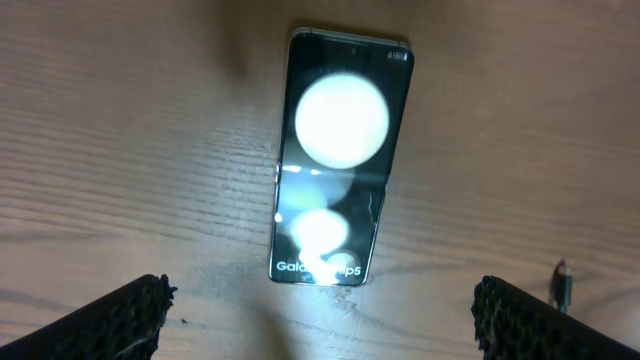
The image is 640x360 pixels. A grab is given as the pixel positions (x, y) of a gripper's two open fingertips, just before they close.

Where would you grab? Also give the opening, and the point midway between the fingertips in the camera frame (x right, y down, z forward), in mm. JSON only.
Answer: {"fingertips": [[262, 167], [400, 181]], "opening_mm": 90, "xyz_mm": [7, -4, 210]}

